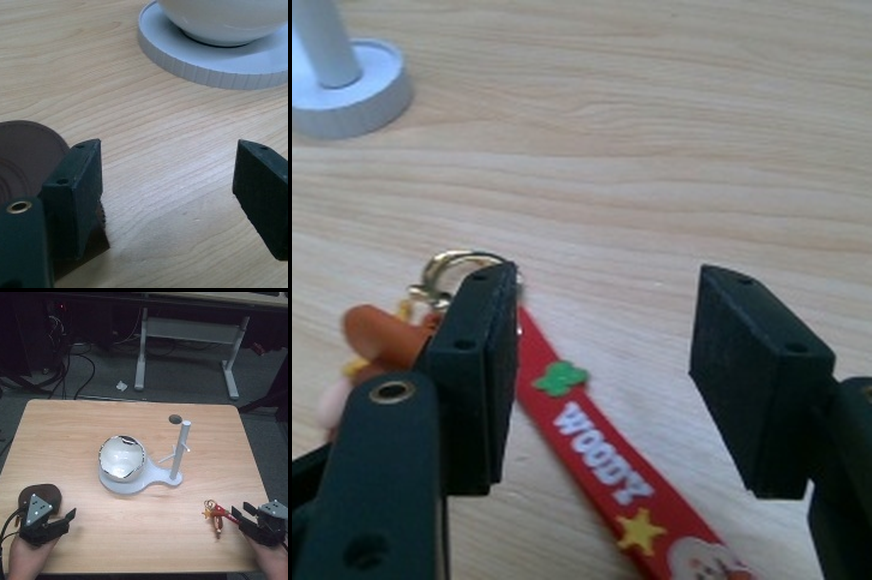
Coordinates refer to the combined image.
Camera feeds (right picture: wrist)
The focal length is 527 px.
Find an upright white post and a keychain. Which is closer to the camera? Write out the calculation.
Upright white post: at (327, 41), depth ~ 21.6 cm
Keychain: at (585, 436), depth ~ 13.6 cm
Compare the depths: 13.6 < 21.6
Answer: keychain
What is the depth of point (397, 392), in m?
0.07
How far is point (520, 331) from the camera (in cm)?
15.8
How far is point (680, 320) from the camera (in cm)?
16.4
